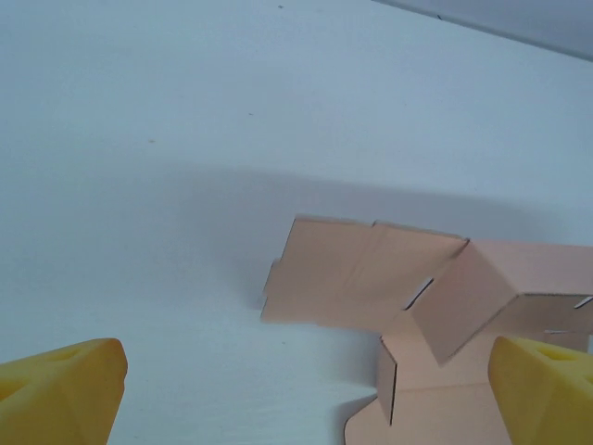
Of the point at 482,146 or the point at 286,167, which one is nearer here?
the point at 286,167

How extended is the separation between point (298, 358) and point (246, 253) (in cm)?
7.9

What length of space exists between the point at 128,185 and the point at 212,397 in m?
0.150

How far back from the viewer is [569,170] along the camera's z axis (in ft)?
1.385

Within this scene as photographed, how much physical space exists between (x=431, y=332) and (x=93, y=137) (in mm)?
259

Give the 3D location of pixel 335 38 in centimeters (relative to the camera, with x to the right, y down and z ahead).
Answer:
(4.5, -19.5, 38.3)

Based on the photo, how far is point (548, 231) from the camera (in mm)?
369

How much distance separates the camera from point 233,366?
22.6cm

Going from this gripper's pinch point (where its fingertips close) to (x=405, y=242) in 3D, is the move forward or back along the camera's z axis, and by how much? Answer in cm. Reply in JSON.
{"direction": "forward", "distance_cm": 9.1}

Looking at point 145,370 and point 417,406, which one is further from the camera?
point 417,406

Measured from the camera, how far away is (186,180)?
265 millimetres

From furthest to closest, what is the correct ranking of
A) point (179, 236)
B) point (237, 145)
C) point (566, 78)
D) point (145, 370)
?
1. point (566, 78)
2. point (237, 145)
3. point (179, 236)
4. point (145, 370)

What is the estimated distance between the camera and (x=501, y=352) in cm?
8.8

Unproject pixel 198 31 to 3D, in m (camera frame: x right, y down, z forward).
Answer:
(-0.086, -0.173, 0.327)

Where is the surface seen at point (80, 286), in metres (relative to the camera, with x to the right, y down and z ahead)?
(-0.128, 0.038, 0.217)

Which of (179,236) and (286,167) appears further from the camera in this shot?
(286,167)

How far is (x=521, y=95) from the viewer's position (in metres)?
0.453

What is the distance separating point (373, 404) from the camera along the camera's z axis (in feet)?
0.794

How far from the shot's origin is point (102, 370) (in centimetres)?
8.5

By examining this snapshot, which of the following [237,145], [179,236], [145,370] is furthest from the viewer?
[237,145]

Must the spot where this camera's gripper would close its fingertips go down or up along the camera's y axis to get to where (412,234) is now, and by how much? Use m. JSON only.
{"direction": "up", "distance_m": 0.029}

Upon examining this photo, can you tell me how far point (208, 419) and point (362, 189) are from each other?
207mm

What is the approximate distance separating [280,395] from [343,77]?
29.2 centimetres

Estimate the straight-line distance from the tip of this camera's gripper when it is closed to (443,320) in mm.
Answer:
138

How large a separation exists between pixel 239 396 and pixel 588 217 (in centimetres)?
41.7

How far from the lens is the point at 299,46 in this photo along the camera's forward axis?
0.360 metres

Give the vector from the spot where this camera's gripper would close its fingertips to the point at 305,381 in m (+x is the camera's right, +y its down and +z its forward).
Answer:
(0.006, 0.069, 0.142)
